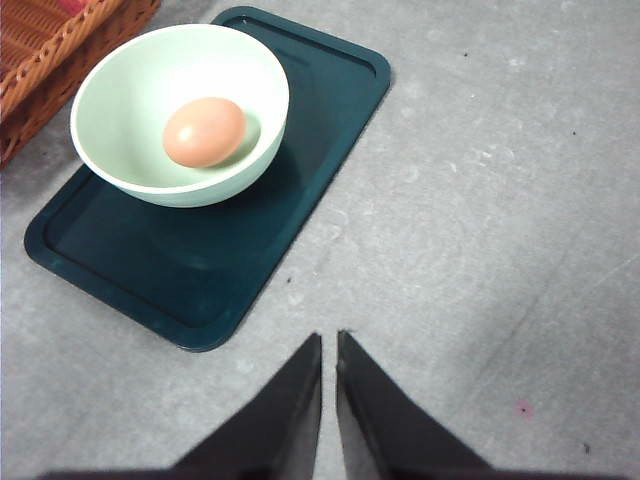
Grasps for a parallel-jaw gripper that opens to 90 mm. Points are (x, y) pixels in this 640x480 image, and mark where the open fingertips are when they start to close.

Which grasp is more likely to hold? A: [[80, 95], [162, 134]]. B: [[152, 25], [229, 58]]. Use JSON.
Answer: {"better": "A", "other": "finger_hits_object"}

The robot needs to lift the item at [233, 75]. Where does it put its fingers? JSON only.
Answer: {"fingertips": [[80, 173], [200, 127]]}

